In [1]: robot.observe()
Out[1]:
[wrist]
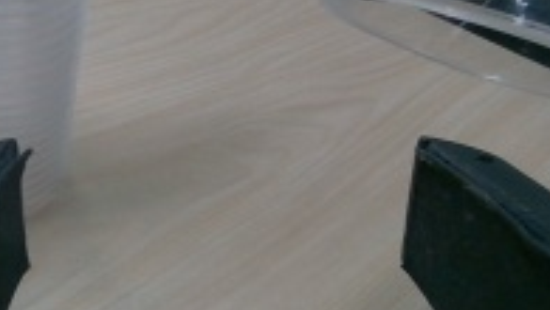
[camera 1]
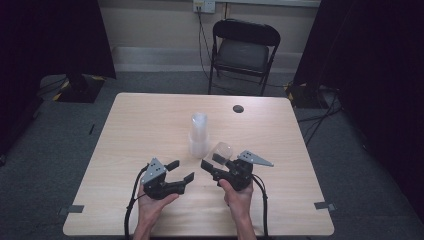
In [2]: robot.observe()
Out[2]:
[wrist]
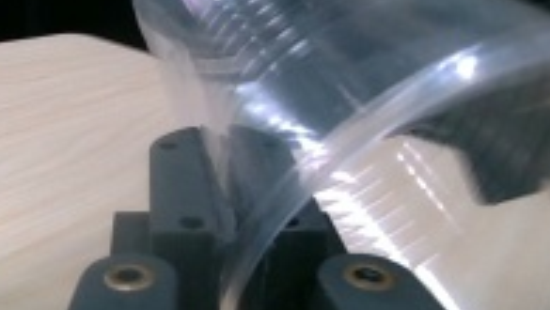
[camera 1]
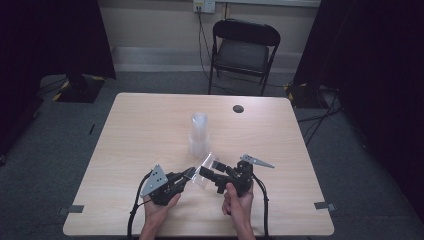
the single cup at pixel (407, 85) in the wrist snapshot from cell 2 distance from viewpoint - 7.7 cm.
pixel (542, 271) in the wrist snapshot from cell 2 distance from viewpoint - 14.6 cm.
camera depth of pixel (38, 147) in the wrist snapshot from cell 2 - 38.0 cm.
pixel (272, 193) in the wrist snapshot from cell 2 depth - 8.1 cm.
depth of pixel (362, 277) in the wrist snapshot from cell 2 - 7.7 cm.
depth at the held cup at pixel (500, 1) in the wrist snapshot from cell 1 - 12.1 cm.
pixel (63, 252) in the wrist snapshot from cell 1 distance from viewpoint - 21.3 cm.
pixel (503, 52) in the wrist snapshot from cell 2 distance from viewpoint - 7.6 cm.
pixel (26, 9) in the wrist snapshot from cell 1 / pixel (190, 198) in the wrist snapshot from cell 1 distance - 11.2 cm.
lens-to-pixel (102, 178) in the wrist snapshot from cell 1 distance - 25.1 cm.
